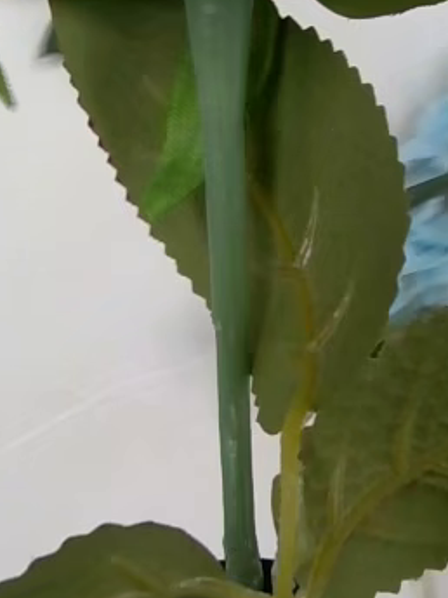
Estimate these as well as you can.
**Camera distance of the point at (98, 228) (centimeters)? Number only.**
41

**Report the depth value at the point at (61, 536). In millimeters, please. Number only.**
409

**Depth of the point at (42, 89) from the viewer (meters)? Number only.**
0.41

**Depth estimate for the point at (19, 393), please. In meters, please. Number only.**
0.41

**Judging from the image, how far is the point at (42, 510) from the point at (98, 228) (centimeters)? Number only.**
17

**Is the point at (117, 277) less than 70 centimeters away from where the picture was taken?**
yes

